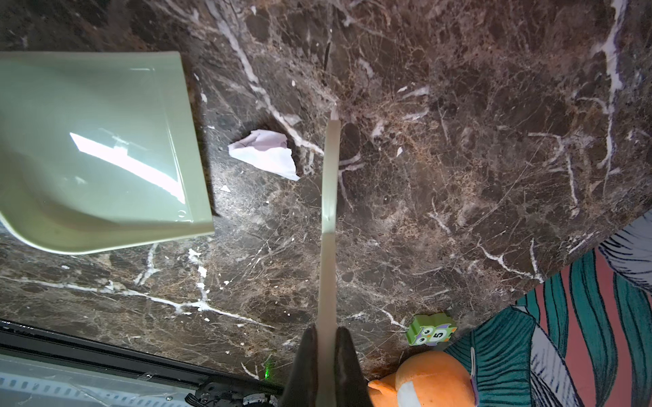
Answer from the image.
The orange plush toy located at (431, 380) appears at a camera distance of 13.6 in.
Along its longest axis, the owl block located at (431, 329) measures 3.0 in.
